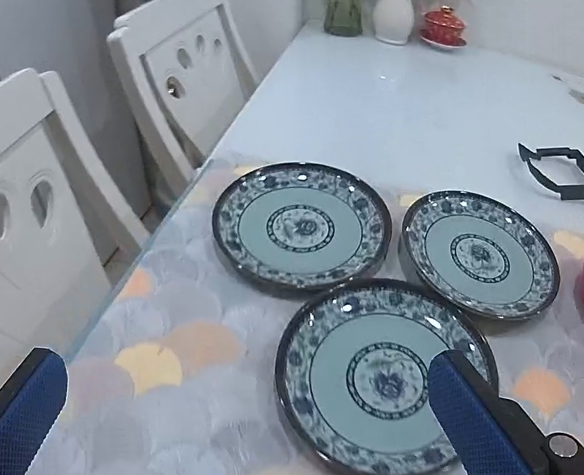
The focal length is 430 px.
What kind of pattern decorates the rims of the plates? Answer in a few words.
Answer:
blue and white floral pattern
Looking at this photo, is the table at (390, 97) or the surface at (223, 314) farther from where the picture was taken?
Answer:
table at (390, 97)
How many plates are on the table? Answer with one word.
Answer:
Three
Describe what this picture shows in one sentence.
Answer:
Dark-rimmed decorated plates sit on a patterned covering at one end of a white table, with white chairs to the left and a few vessels at the far end.
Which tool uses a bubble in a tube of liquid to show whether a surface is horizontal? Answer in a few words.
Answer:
a spirit level
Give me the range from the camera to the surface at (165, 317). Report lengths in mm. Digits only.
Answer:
342
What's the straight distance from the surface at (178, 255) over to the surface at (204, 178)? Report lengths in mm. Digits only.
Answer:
118
